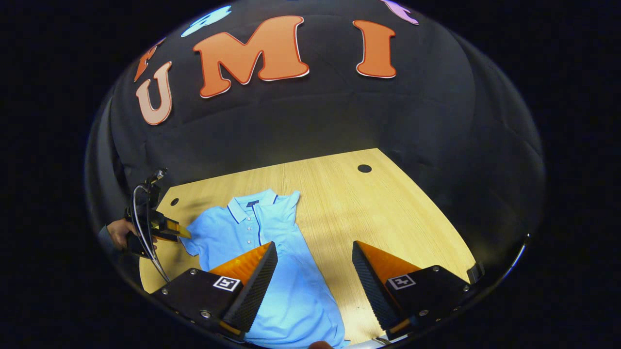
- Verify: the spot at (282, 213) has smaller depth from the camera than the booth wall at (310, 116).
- Yes
